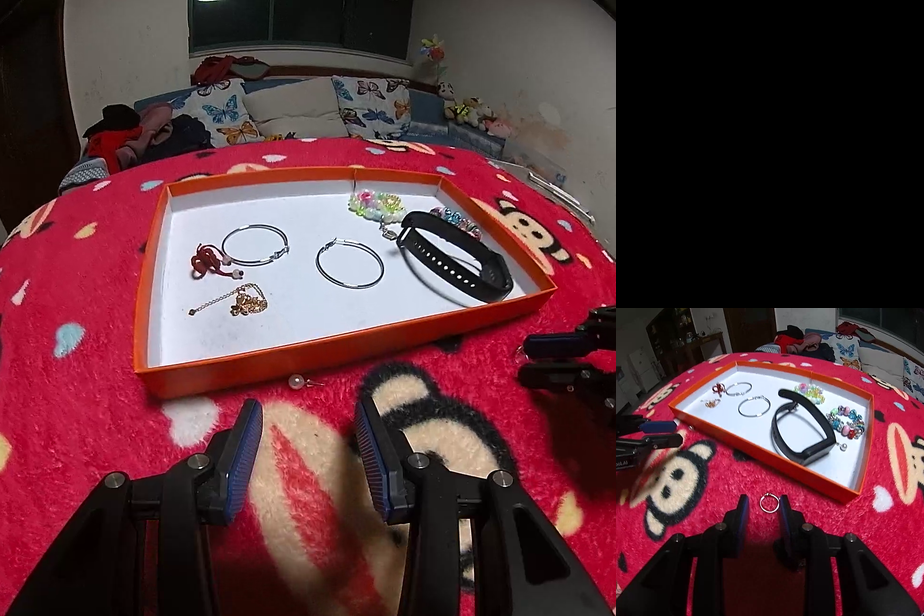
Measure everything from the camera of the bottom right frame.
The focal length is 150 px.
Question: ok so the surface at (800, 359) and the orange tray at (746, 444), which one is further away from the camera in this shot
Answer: surface at (800, 359)

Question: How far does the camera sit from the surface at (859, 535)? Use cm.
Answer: 10.3

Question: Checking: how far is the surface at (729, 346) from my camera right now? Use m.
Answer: 1.865

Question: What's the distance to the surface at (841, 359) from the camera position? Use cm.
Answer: 107.1

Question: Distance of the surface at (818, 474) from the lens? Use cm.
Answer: 11.0

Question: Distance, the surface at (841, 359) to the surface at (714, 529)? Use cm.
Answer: 165.8

